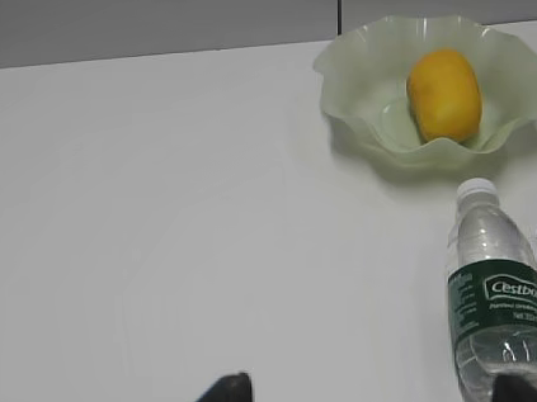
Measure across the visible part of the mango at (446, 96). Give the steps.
Real size ≈ 6.1 cm
Edges: (411, 107), (478, 87)
Size in the image = √((478 - 411)² + (107 - 87)²) = 70 px
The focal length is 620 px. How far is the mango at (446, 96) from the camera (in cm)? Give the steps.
Distance from the camera = focal length × real size / size in the image = 620 × 6.1 / 70 = 54.0 cm
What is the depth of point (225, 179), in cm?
53.7
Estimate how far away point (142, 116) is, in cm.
60.1
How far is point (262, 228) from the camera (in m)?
0.496
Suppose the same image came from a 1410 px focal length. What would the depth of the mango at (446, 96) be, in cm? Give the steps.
Distance from the camera = focal length × real size / size in the image = 1410 × 6.1 / 70 = 122.9 cm
